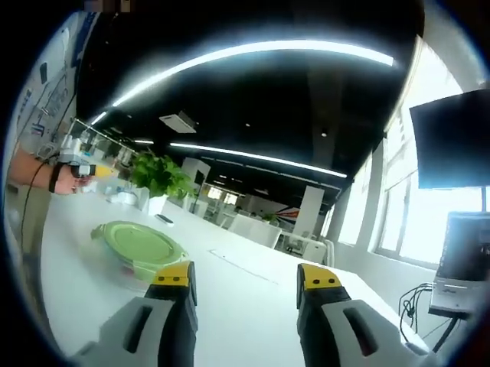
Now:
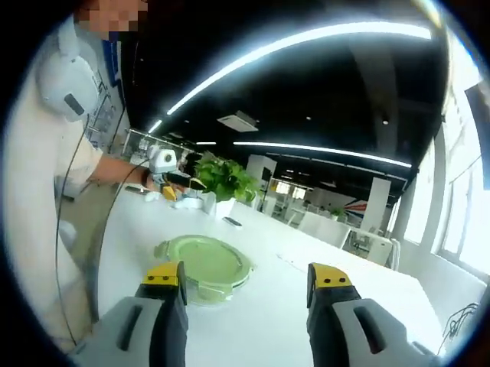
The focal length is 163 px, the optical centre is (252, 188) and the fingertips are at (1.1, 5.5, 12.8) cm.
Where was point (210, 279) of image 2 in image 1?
[143, 259]
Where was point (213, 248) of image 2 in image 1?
[146, 235]
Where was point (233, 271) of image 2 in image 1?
[165, 253]
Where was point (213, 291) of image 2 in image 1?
[146, 271]
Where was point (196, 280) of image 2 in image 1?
[130, 260]
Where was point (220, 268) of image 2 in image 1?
[153, 252]
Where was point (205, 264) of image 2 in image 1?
[139, 248]
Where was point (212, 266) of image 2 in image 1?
[145, 250]
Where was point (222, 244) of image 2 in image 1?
[155, 232]
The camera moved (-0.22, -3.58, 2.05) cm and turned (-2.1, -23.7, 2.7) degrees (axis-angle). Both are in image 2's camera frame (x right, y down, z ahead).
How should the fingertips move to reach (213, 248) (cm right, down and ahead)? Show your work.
In image 1: (146, 235)
Lens distortion: too large to triangulate
Estimated depth ~ 33.4 cm
Right of the camera ~ -8.6 cm
Down from the camera ~ 13.0 cm
From the fingertips = (right, down, depth) - fingertips = (-8.6, 13.0, 33.4) - (1.1, 5.5, 12.8) = (-9.7, 7.5, 20.6) cm
Between the fingers? no
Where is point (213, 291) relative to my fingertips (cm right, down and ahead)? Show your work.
In image 1: (146, 271)
Lens distortion: significant, but it mostly cancels in the depth
With the camera's turn undone = (146, 271) rotated by (2.1, 23.7, -2.7) degrees = (229, 255)
Shift in y = 255 - 291 = -36 px
Pixels from centre = 255 - 188 = 67 px
Depth = (focal length * move down - pixels from centre * move ahead) / shift = (163 * (-3.58) - 67 * 2.05) / (-36) = (-583.54 - 137.35) / (-36) = -720.89 / (-36) = 20.0 cm
Right of the camera ~ -5.7 cm
Down from the camera ~ 15.2 cm
From the fingertips = (right, down, depth) - fingertips = (-5.7, 15.2, 20.0) - (1.1, 5.5, 12.8) = (-6.8, 9.7, 7.2) cm
Between the fingers? no
